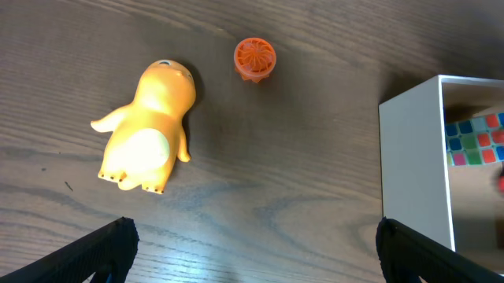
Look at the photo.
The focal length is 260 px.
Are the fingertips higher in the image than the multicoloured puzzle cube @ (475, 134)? no
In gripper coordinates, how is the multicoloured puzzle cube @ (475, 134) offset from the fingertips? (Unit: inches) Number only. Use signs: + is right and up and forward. +10.3, -2.0, +8.0
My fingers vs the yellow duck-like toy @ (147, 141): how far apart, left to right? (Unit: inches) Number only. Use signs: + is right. -3.9
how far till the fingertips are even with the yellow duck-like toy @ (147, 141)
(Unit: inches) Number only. 5.7
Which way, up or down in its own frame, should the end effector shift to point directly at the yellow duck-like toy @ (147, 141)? down
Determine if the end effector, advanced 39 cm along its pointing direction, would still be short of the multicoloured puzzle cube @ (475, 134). no
